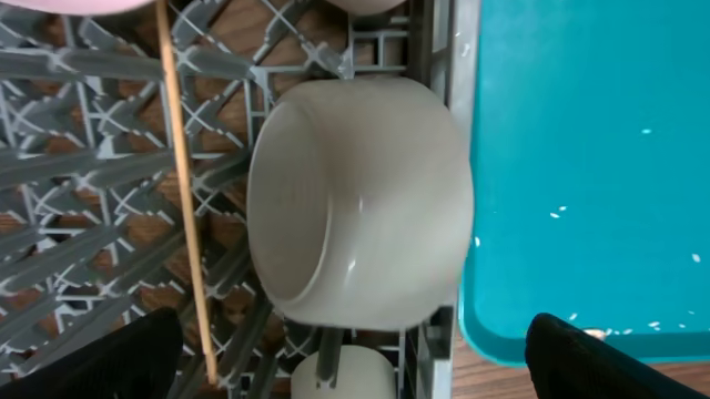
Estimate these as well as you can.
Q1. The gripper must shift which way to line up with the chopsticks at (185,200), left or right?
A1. Should be left.

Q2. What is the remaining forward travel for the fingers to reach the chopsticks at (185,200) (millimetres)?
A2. I'd say 130 millimetres.

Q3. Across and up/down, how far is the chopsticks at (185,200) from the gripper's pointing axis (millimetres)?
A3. Move the gripper 106 millimetres to the left and 26 millimetres down.

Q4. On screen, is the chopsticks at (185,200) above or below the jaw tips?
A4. The chopsticks at (185,200) appears above the jaw tips in the picture.

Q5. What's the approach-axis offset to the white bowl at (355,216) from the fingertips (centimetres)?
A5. I'd say 3.2 centimetres.

